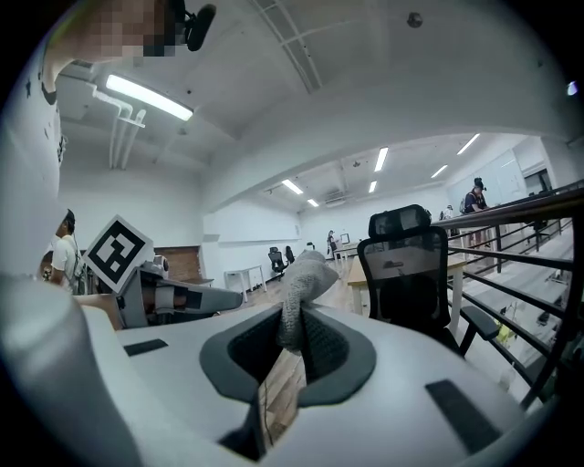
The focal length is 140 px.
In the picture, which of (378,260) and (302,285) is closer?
(302,285)

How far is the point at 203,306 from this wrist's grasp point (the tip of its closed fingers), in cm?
9.5

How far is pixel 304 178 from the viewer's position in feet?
14.468

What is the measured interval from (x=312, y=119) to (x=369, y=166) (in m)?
3.260

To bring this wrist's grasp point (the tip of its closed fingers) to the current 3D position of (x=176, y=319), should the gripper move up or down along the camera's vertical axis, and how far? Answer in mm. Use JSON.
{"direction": "down", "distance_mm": 43}

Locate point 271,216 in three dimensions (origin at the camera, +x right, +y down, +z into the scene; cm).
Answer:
(-78.7, -69.8, 507.6)

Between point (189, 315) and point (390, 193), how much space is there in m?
6.625

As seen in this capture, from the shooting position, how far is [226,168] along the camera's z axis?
2346 millimetres

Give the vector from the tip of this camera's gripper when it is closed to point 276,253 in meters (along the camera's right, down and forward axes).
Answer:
(-0.540, 0.539, 4.409)

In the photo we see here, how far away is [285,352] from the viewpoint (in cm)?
113.0

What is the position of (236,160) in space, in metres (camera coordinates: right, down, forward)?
(-1.013, -1.354, 2.230)

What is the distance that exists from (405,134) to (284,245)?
15.962 ft

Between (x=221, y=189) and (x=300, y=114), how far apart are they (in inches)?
75.18

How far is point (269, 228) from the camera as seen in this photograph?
483.5 cm

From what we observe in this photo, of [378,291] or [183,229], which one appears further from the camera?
[183,229]

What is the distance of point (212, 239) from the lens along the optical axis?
2.792 m

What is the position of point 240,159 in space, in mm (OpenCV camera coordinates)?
(-930, -1362, 2194)

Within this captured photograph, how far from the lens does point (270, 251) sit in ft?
14.955

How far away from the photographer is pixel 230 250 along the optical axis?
10.722 feet

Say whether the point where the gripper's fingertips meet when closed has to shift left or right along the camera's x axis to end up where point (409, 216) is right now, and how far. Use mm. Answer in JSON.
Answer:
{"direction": "right", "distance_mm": 661}

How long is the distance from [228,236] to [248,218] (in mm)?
953

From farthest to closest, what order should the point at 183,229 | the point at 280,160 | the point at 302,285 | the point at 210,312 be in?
the point at 183,229 → the point at 280,160 → the point at 210,312 → the point at 302,285

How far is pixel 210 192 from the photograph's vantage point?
2574 millimetres

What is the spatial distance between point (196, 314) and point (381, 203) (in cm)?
635.8

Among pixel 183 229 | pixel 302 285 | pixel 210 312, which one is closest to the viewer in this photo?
pixel 302 285

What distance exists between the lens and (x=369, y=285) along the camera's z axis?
0.703 m

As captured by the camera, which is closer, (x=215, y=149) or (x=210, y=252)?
(x=215, y=149)
